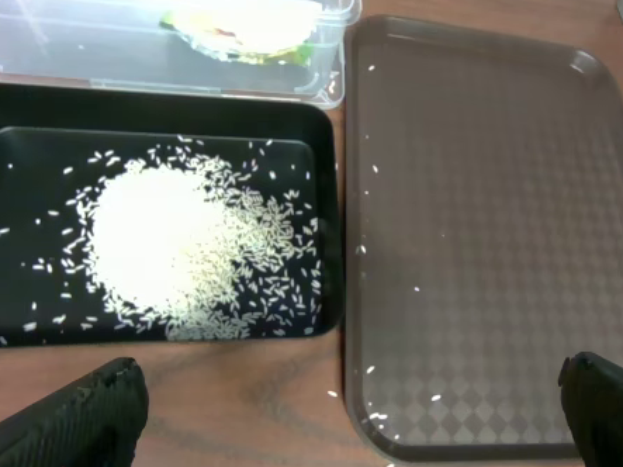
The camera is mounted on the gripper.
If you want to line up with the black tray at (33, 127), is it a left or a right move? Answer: Left.
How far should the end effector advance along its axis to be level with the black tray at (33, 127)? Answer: 27.6 centimetres.
